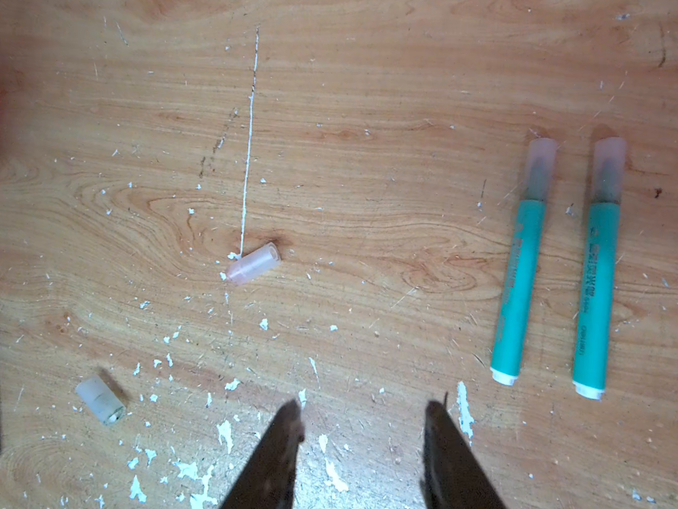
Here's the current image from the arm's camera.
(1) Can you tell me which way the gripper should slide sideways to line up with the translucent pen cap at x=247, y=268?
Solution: Left.
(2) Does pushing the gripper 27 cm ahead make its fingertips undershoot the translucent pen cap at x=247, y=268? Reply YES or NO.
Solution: NO.
